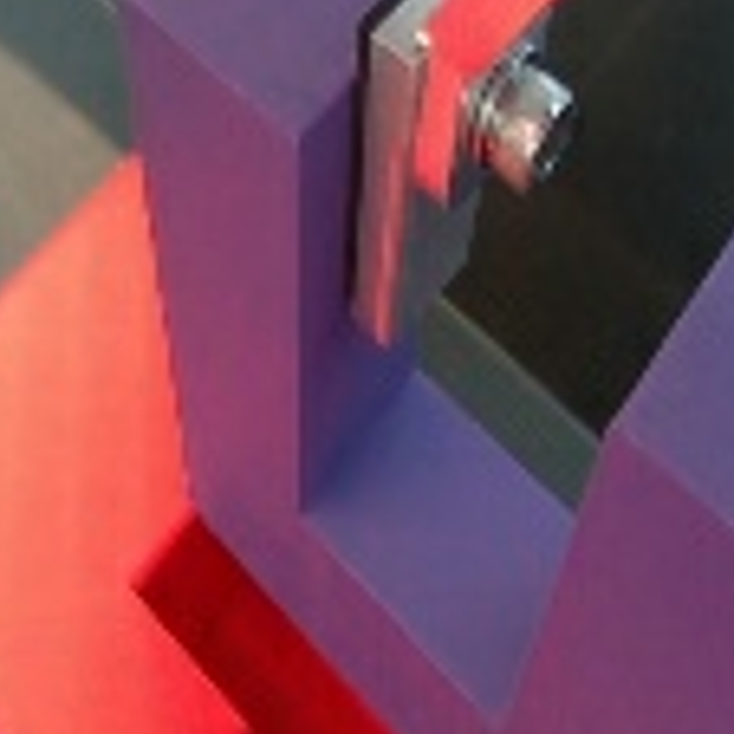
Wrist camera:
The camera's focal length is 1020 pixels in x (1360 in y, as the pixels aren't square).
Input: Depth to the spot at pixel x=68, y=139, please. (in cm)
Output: About 31.8 centimeters
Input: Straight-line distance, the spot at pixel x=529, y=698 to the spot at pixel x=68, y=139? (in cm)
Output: About 22.7 centimeters
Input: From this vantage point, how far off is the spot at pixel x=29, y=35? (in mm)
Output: About 336 millimeters
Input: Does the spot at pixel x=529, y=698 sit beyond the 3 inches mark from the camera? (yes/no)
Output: Yes
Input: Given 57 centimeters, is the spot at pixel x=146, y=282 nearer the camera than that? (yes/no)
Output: Yes
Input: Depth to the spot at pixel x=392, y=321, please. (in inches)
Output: About 5.6 inches
